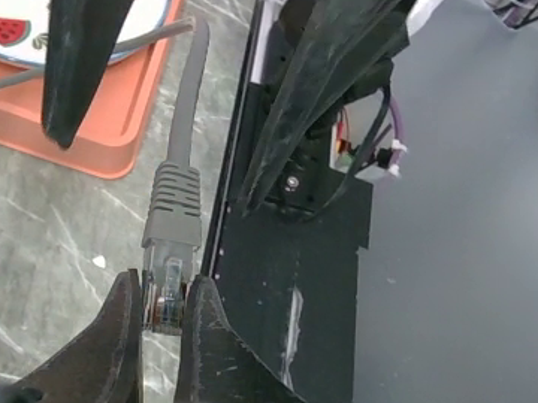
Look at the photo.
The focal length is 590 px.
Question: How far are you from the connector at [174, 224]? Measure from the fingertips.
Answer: Distance is 0.7 inches.

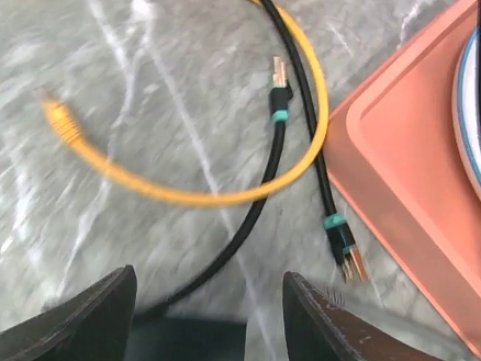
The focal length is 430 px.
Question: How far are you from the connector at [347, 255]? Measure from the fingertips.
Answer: Distance is 5.1 inches.

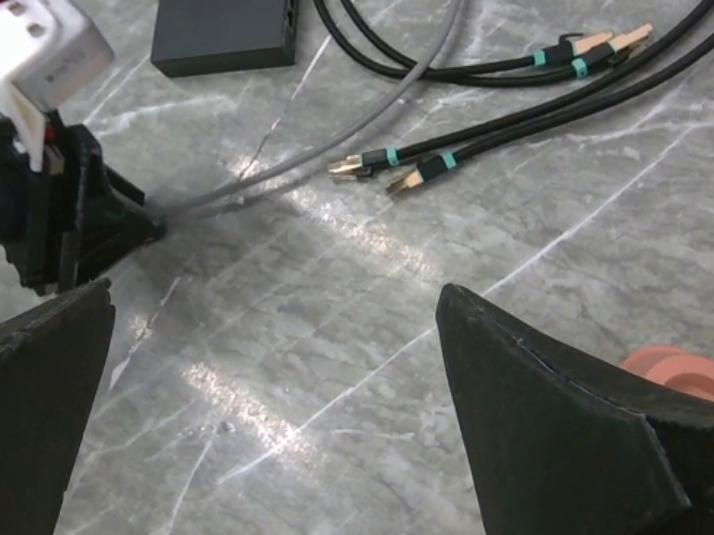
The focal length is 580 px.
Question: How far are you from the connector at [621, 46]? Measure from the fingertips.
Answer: Distance is 11.0 inches.

